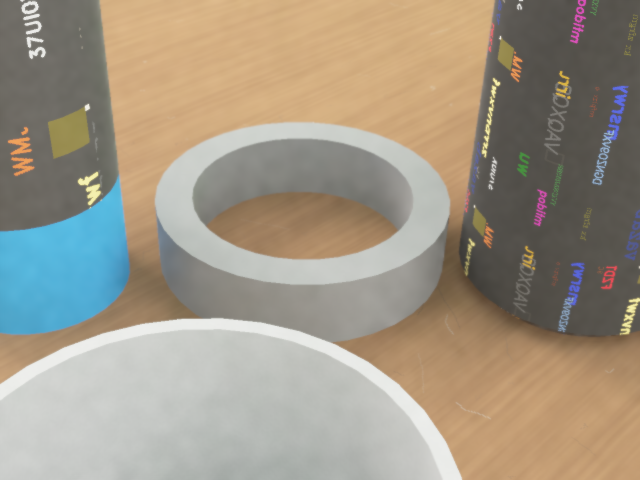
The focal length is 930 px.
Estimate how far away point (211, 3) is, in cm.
51.9
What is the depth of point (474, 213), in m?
0.303
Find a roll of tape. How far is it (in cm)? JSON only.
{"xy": [292, 285], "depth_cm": 28.1}
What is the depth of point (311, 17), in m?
0.507
